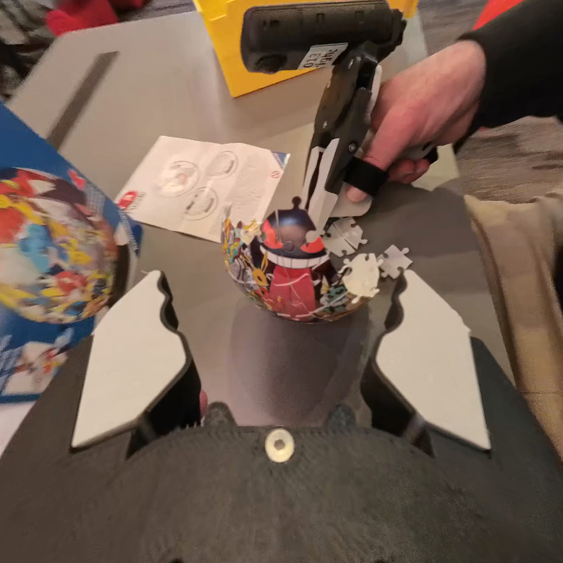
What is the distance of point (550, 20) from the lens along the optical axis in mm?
158

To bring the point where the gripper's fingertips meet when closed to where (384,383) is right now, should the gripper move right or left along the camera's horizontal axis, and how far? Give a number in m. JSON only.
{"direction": "right", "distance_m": 0.028}

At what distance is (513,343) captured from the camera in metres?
0.209

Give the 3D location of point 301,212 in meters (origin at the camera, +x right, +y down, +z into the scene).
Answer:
(0.011, -0.037, 0.125)

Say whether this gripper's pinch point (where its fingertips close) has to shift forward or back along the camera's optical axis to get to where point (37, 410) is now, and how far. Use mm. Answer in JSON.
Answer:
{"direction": "back", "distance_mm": 84}

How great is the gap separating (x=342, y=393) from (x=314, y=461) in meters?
0.170

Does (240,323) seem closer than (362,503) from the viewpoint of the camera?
No

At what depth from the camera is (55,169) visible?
0.635ft

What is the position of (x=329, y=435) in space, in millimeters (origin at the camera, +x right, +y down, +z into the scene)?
(10, 33, 51)

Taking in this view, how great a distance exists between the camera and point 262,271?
0.137 meters

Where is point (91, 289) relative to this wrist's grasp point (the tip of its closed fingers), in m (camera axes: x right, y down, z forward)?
(-0.170, 0.018, 0.069)

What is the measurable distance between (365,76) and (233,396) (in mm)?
280

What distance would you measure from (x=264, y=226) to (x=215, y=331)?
0.143 m

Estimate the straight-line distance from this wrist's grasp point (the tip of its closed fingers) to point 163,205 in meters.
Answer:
0.240

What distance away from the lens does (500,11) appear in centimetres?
88.4

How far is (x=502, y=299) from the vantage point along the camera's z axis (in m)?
0.224

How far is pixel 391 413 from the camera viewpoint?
65mm

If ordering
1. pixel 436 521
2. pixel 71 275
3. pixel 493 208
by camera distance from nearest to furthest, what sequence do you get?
1. pixel 436 521
2. pixel 71 275
3. pixel 493 208

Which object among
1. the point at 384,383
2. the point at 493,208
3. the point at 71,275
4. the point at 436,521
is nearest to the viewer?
the point at 436,521

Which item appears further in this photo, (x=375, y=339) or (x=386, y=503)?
(x=375, y=339)

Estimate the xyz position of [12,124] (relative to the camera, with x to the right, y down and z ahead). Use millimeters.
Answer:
(-190, -111, 167)

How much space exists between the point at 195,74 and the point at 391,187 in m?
0.401

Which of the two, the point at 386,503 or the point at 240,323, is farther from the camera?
the point at 240,323

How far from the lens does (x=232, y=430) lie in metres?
0.051

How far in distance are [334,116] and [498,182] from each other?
1.275 metres

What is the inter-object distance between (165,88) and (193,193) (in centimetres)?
25.5

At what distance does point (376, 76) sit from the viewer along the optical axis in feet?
0.581
